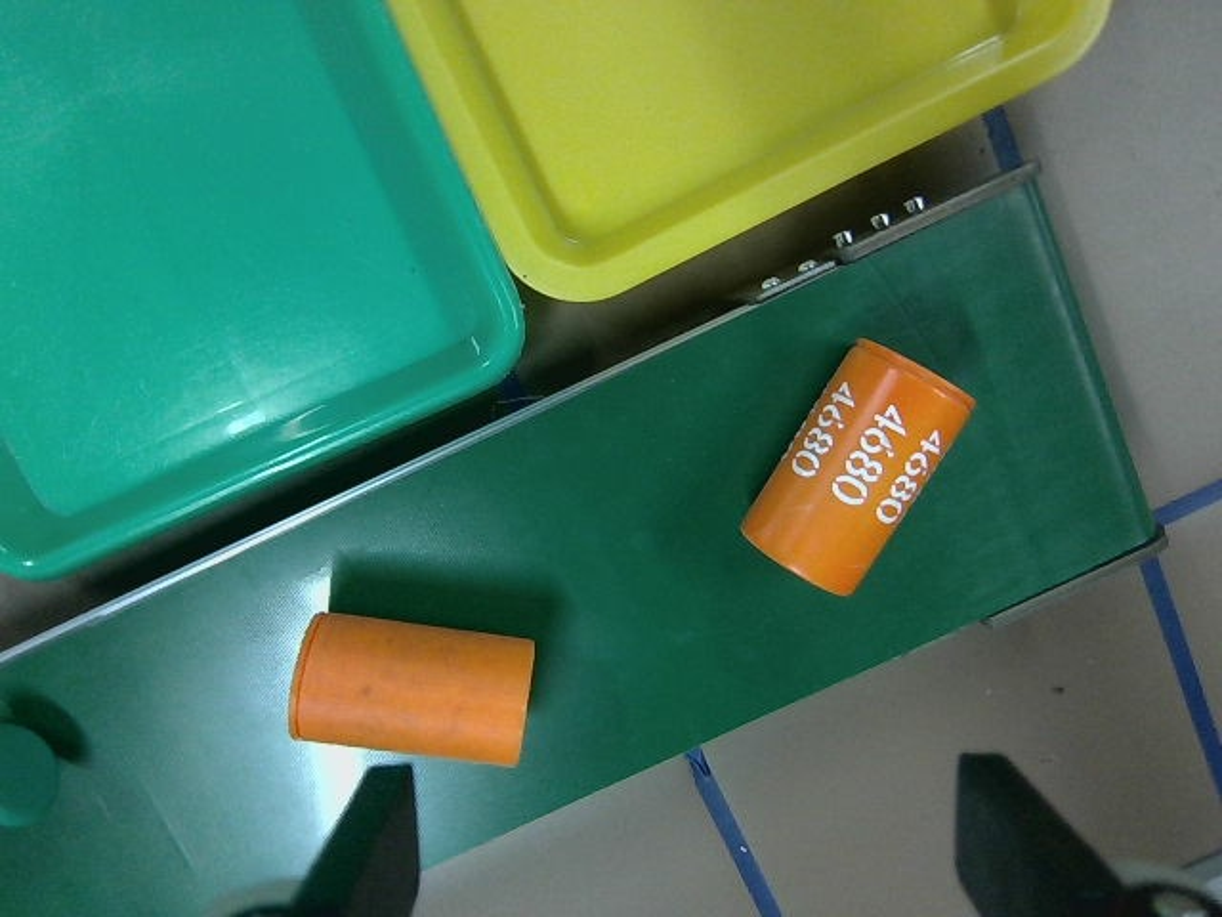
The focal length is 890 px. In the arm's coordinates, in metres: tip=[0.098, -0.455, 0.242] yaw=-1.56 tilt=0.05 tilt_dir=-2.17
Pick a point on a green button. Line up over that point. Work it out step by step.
Green button: at (27, 763)
Spot straight below the gripper: (626, 545)
Error right in the image ≈ -0.229 m
Error up in the image ≈ -0.077 m
Image right, in the arm's axes = (cos(yaw), sin(yaw)) = (cos(-1.56), sin(-1.56)) = (0.011, -1.000)
Image up, in the arm's axes = (-sin(yaw), cos(yaw)) = (1.000, 0.011)
Move = error right × image right + error up × image up = -0.229 × (0.011, -1.000) + (-0.077) × (1.000, 0.011) = (-0.080, 0.228) m
Target = tip + move = (0.098, -0.455) + (-0.080, 0.228) = (0.018, -0.227) m
Distance to move = √((-0.080)² + 0.228²) = 0.242 m
Already lined up (within 0.02 m)? 0.242 ≥ 0.02, so no
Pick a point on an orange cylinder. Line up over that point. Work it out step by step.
Orange cylinder: at (884, 421)
Spot straight below the gripper: (626, 545)
Error right in the image ≈ 0.087 m
Error up in the image ≈ 0.048 m
Image right, in the arm's axes = (cos(yaw), sin(yaw)) = (cos(-1.56), sin(-1.56)) = (0.011, -1.000)
Image up, in the arm's axes = (-sin(yaw), cos(yaw)) = (1.000, 0.011)
Move = error right × image right + error up × image up = 0.087 × (0.011, -1.000) + 0.048 × (1.000, 0.011) = (0.049, -0.086) m
Target = tip + move = (0.098, -0.455) + (0.049, -0.086) = (0.147, -0.541) m
Distance to move = √(0.049² + (-0.086)²) = 0.099 m
Already lined up (within 0.02 m)? 0.099 ≥ 0.02, so no
